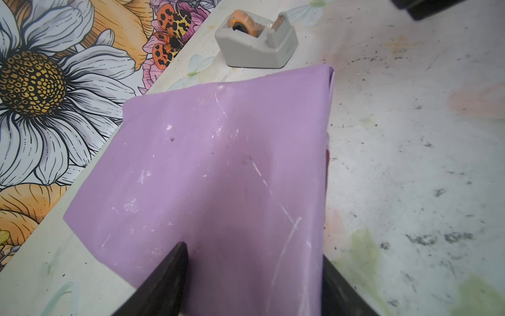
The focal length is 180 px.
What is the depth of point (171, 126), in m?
0.152
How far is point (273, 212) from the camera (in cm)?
7.9
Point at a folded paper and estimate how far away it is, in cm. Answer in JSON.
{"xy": [218, 178], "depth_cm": 10.8}
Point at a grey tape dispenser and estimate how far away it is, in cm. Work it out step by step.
Pixel: (256, 46)
Opposite edges: (215, 37), (298, 41)
Span in pixels = √((298 - 215)² + (41 - 37)²) = 83 px
True span ≈ 12.3 cm
Distance from the camera = focal length × true span / span in pixels = 180 × 12.3 / 83 = 26.7 cm
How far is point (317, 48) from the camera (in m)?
0.235
